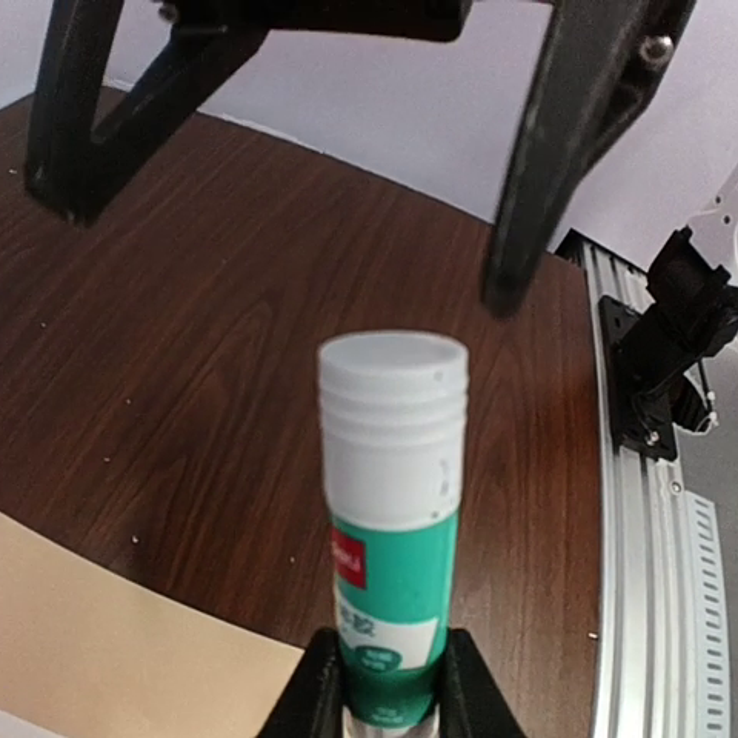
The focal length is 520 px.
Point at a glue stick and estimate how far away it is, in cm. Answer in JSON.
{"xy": [394, 388], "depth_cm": 6.0}
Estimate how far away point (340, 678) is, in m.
0.083
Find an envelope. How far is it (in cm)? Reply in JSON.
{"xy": [42, 644], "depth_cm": 18.4}
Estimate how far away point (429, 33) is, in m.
0.105
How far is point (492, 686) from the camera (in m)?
0.071
